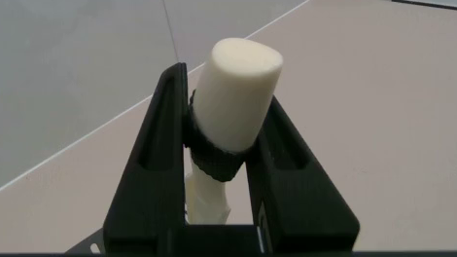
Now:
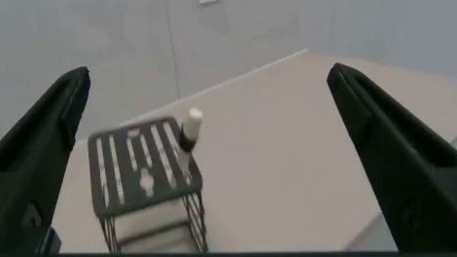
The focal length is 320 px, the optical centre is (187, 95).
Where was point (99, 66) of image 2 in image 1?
[77, 56]
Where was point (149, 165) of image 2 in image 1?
out of view
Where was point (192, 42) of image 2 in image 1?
[189, 4]
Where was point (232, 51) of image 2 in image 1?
[238, 7]
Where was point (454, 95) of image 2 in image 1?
out of view
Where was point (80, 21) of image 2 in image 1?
[40, 3]
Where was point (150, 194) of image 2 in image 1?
out of view
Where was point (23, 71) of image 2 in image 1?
out of view
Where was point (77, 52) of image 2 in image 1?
[44, 43]
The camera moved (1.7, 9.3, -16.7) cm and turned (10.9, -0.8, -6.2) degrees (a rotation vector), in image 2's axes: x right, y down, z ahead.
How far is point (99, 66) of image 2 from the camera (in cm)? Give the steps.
Match in image 1: (77, 56)
Lens distortion: small
With the camera's turn undone = (77, 56) rotated by (-10.9, 0.8, 6.2) degrees = (84, 106)
Parallax in y = 106 - 66 = 40 px
Pixels from centre = 106 - 95 = 11 px
Depth = (focal length * move down - pixels from centre * move ahead) / parallax = (320 * 9.3 - 11 * (-16.7)) / 40 = (2976 - (-183.7)) / 40 = 3159.7 / 40 = 79.0 cm
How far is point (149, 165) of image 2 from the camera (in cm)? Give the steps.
Match in image 1: out of view, so can't triangulate
Estimated depth: about 34.8 cm
